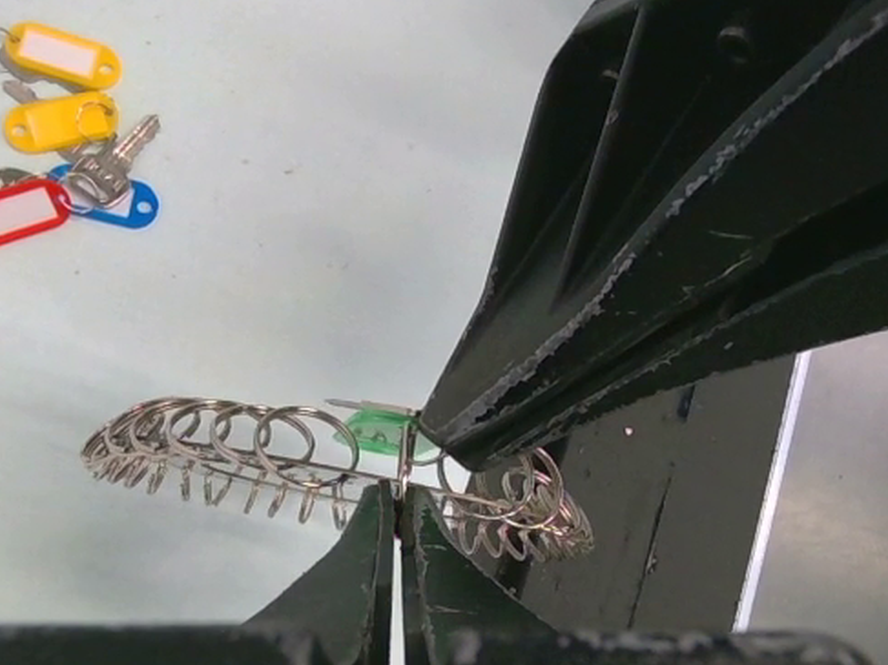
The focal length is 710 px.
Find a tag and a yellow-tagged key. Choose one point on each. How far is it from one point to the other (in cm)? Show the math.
Tag: pixel (28, 208), depth ~ 30.1 cm
Yellow-tagged key: pixel (57, 122), depth ~ 31.1 cm
Difference across the image ~ 4.2 cm
Depth difference = 31.1 - 30.1 = 1.0 cm
Total distance = sqrt(difference across the image**2 + depth difference**2) = sqrt(4.2**2 + 1.0**2) = 4.3 cm
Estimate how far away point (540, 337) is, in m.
0.115
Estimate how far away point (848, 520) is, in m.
0.400
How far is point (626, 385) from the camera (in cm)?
11.4
